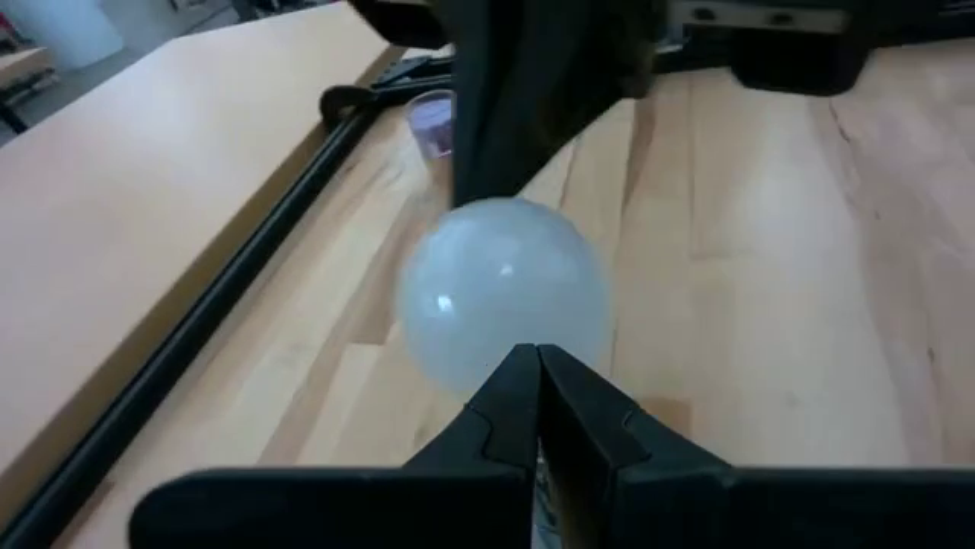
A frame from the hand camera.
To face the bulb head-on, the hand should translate 0.7 centimetres to the left and 1.2 centimetres up.
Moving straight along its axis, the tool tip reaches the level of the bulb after 2.1 centimetres.
